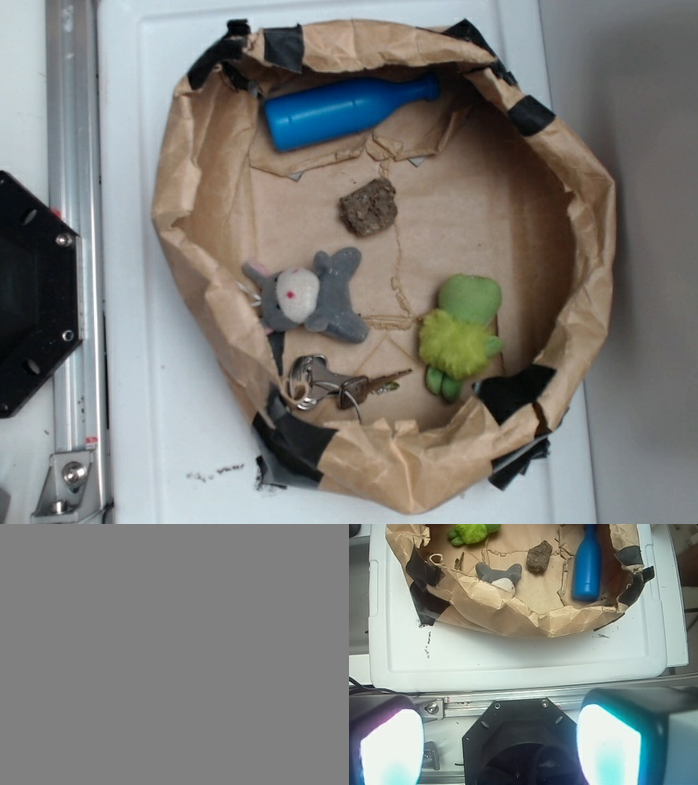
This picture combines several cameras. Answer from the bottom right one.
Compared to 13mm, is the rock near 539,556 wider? Yep.
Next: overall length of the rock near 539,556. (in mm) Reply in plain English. The span of the rock near 539,556 along its longest direction is 41mm.
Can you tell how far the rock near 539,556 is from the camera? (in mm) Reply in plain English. The rock near 539,556 appears at a camera distance of 276mm.
